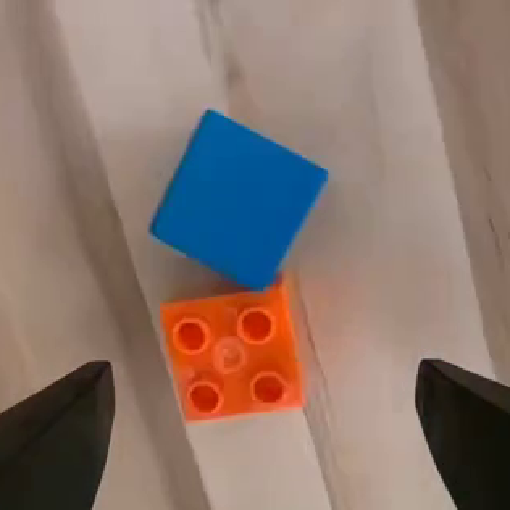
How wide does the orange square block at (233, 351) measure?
3 cm
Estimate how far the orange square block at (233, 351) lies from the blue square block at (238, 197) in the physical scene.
4 cm
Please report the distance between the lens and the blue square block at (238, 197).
12 cm
